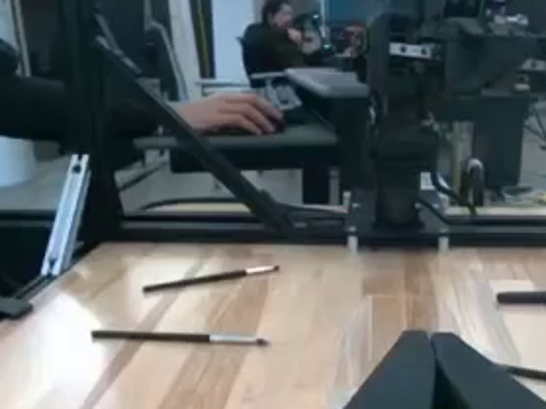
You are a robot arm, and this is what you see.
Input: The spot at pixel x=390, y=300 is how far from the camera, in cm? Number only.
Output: 59.8
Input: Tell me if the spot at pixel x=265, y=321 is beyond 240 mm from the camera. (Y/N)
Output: Y
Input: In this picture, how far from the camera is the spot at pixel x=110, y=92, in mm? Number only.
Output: 770
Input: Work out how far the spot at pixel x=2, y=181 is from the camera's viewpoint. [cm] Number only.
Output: 431.9
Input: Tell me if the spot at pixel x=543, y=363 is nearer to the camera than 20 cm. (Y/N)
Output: N
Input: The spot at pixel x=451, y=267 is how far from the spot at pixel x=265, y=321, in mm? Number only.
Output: 226
